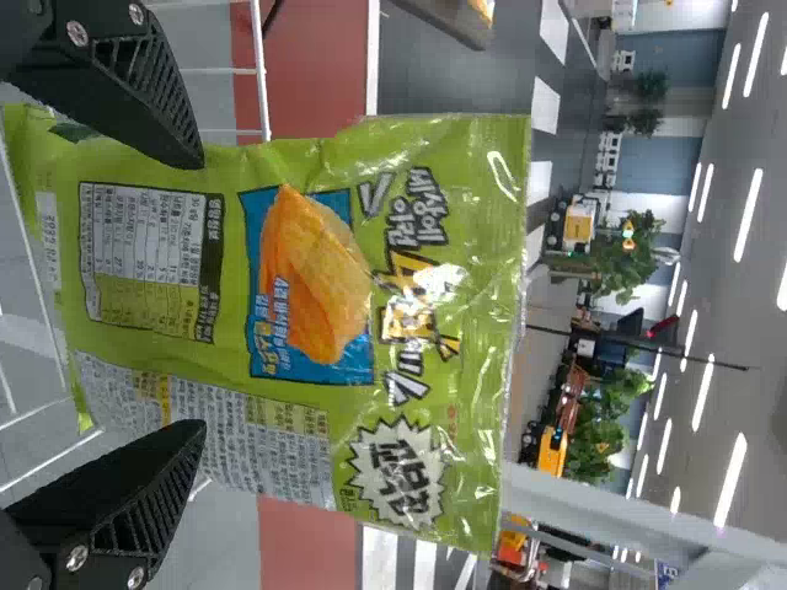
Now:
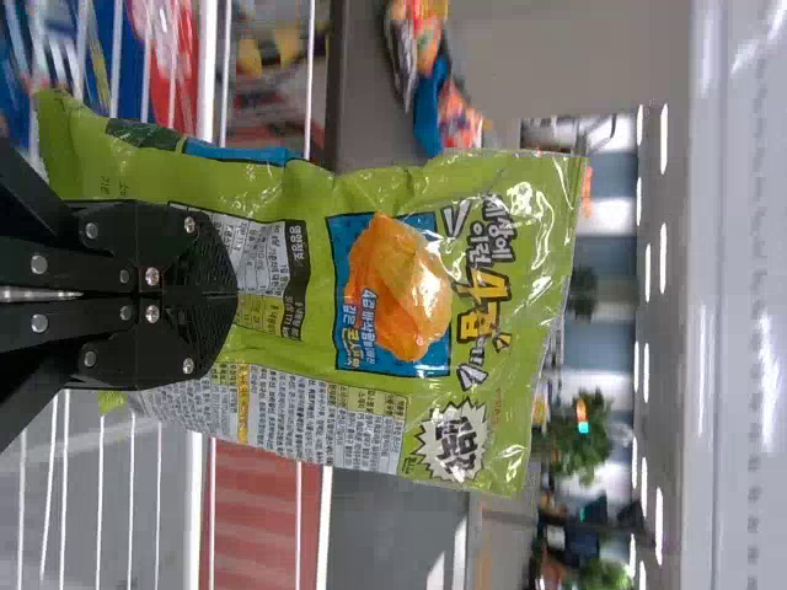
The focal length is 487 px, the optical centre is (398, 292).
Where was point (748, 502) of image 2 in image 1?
out of view
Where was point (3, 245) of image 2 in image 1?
out of view
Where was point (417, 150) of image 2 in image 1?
out of view
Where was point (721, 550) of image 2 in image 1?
out of view
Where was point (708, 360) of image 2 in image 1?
out of view
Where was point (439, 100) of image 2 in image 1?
out of view
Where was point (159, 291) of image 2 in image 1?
moved
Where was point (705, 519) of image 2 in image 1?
out of view
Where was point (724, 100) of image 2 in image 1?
out of view
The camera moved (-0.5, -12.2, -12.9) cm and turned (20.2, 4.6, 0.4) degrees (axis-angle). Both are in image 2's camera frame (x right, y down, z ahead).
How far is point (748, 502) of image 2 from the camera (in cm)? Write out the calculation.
Same point in image 1: out of view, so can't triangulate
Depth ≈ 24.6 cm
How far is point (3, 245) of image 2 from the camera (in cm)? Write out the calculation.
Same point in image 1: out of view, so can't triangulate
Depth ≈ 8.6 cm
